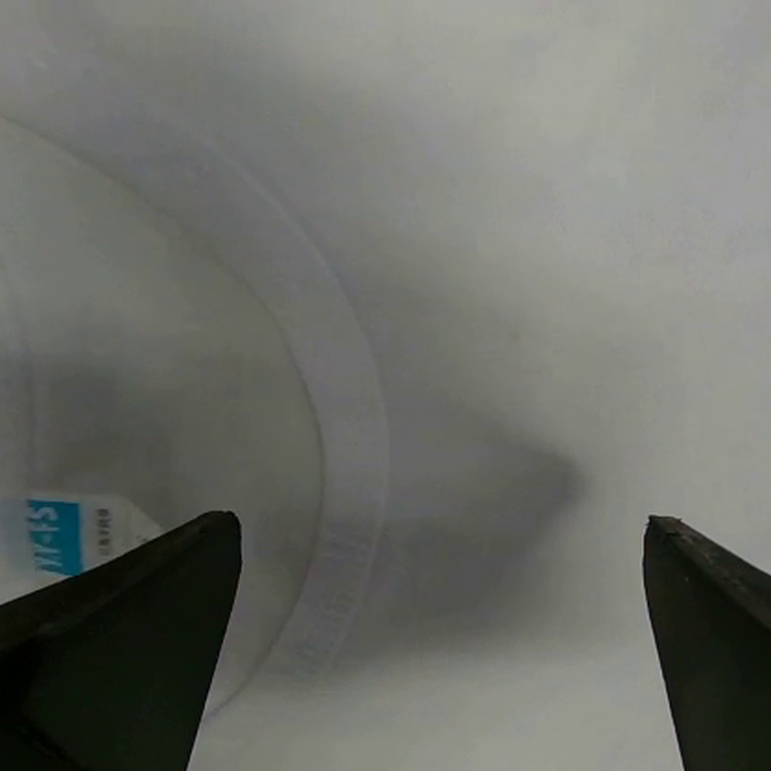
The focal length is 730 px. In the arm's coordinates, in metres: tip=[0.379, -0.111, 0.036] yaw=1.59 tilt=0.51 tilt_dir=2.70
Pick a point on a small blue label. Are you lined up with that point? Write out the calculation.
Small blue label: pixel (63, 532)
Spot straight below the gripper: (419, 485)
Gap right in the picture ≈ -0.077 m
Gap up in the picture ≈ -0.003 m
Picture right, in the arm's axes = (cos(yaw), sin(yaw)) = (cos(1.59), sin(1.59)) = (-0.019, 1.000)
Picture up, in the arm's axes = (-sin(yaw), cos(yaw)) = (-1.000, -0.019)
Move = gap right · picture right + gap up · picture up = -0.077 · (-0.019, 1.000) + (-0.003) · (-1.000, -0.019) = (0.004, -0.077) m
New position = tip + move = (0.379, -0.111) + (0.004, -0.077) = (0.383, -0.188) m
Length of the move = √(0.004² + (-0.077)²) = 0.077 m
Lined up (within 0.02 m)? 0.077 ≥ 0.02, so no
